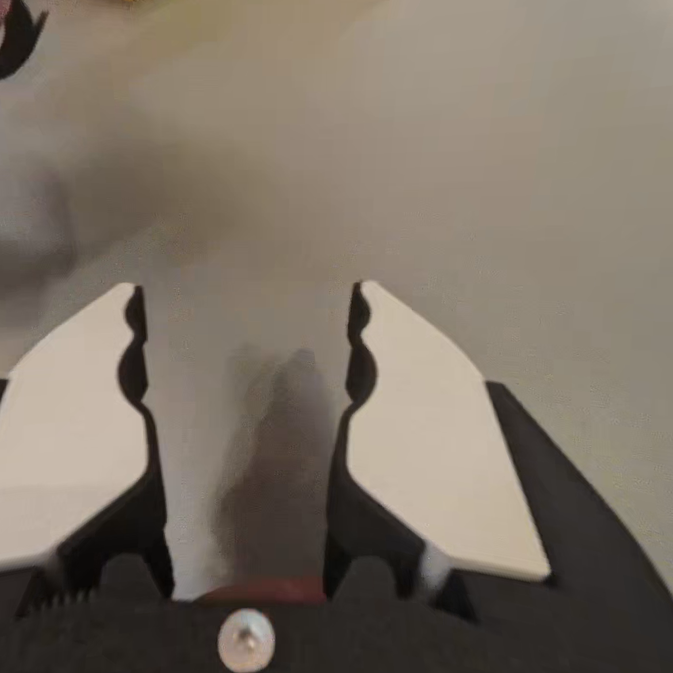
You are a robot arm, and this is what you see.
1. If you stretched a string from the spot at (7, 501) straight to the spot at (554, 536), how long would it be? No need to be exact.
About 8 cm apart.
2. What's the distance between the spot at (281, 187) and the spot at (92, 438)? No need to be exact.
Straight line: 17 cm.
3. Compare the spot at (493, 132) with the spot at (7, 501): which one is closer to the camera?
The closer one is the spot at (7, 501).
